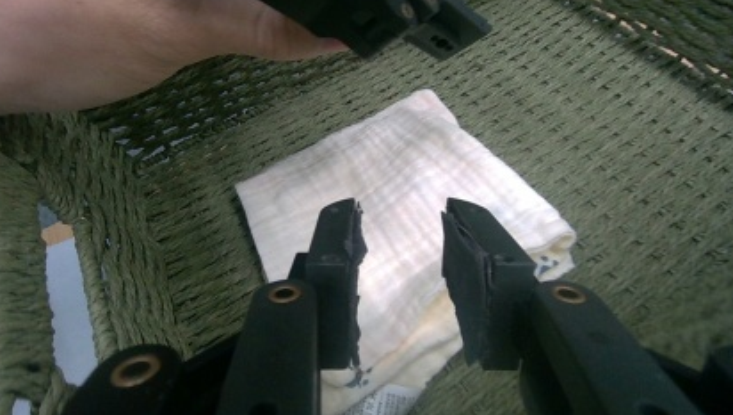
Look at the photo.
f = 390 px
Prompt: how far away is the cloth at (401, 209) from the camera in this shot
Report lengths in millimeters. No need to be exact. Reply in plain English.
Response: The depth of the cloth at (401, 209) is 199 millimetres.

Prompt: I'd like to know the distance between the surface at (564, 47) and the cloth at (401, 209). Report lengths in millimeters. No need to be exact. Reply in plain English.
Response: The segment joining the surface at (564, 47) and the cloth at (401, 209) has a length of 202 millimetres.

Prompt: What's the camera depth reading for the surface at (406, 301) in millimeters? No need to be exact. Reply in plain English.
Response: The image puts the surface at (406, 301) at a depth of 178 millimetres.

Prompt: Camera distance of the surface at (696, 184) in millimeters? No need to be exact. Reply in plain English.
Response: From the lens, the surface at (696, 184) is about 224 millimetres away.

Prompt: Quick one: the surface at (29, 155) nearer the lens than the surface at (168, 161)?
Response: yes

Prompt: How far is the surface at (564, 47) from where the picture was taken in millimeters? No need to be exact. Reply in plain English.
Response: The camera is separated from the surface at (564, 47) by 291 millimetres.

Prompt: Find the distance between the surface at (463, 125) and the camera. Report lengths in millimeters. No need to be exact. Reply in plain English.
Response: The surface at (463, 125) appears at a camera distance of 261 millimetres.

Prompt: Quick one: depth of the surface at (612, 68) in millimeters? No need to be exact. Reply in plain English.
Response: Judging by eye, the surface at (612, 68) is 276 millimetres from the camera.

